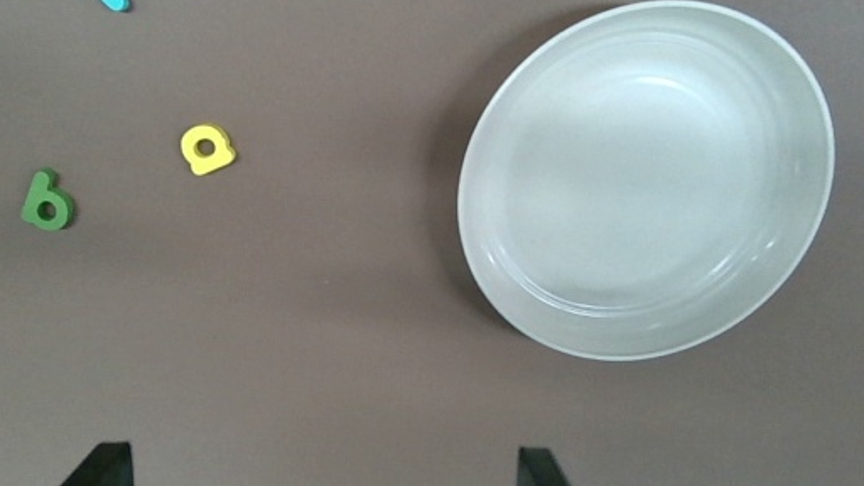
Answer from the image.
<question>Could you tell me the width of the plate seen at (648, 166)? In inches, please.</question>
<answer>7.8</answer>
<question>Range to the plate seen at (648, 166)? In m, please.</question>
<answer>0.360</answer>
